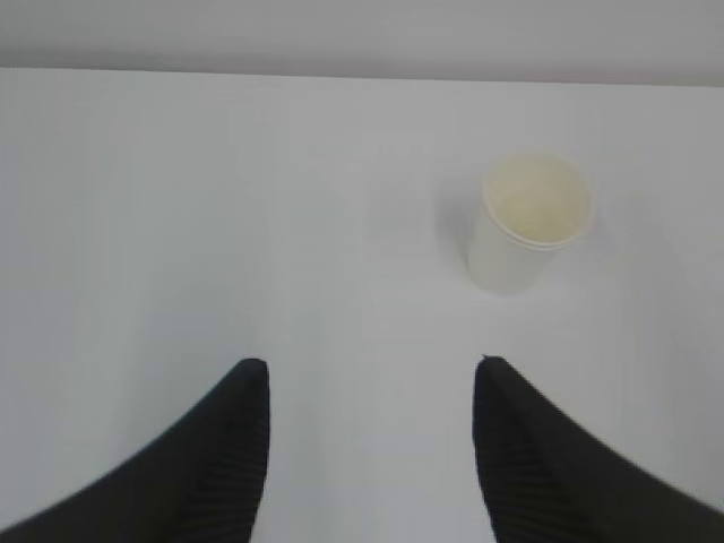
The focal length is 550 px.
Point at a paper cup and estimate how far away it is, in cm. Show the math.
Location: (536, 208)
Edge pixels: (518, 290), (546, 155)
Span in the image = sqrt((546 - 518)^2 + (290 - 155)^2) = 138 px
Physical span ≈ 9.6 cm
Depth = focal length * physical span / span in the image = 550 * 9.6 / 138 = 38.3 cm
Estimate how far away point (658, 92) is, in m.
0.530
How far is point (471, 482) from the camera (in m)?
0.339
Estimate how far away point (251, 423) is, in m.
0.104
